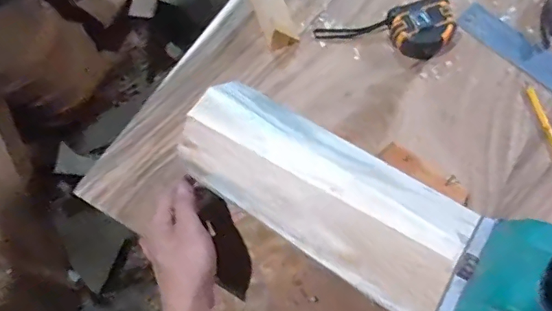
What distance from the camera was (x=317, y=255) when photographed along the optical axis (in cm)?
40.5

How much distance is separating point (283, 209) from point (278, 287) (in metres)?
0.105

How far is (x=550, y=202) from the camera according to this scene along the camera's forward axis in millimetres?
488

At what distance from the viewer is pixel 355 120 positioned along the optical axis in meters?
0.539

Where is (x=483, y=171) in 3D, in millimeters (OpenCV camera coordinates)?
(239, 19, 505)

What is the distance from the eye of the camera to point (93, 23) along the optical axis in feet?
4.966

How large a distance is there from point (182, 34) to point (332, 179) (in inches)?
47.43

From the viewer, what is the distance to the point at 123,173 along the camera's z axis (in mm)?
555

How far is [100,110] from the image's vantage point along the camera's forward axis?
144.5 cm

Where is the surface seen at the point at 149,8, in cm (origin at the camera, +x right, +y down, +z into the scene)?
(-37.8, -43.9, 143.5)

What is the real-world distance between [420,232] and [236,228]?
215 mm

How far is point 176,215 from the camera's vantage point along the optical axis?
442 millimetres

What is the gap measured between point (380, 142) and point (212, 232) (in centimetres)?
21.7

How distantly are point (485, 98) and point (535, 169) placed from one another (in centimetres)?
10.3

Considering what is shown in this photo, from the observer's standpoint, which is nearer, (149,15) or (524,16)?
(524,16)

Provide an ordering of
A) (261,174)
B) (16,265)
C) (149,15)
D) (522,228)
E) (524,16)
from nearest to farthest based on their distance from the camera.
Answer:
(522,228) < (261,174) < (524,16) < (16,265) < (149,15)

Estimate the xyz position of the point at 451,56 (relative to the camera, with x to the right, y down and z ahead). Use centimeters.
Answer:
(22.4, -12.5, 57.0)

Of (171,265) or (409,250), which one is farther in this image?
(171,265)

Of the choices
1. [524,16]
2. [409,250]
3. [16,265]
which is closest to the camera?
[409,250]

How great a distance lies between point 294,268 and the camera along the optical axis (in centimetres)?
47.0

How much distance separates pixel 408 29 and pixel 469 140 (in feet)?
0.500

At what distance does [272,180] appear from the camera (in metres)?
0.406

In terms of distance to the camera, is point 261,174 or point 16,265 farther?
point 16,265
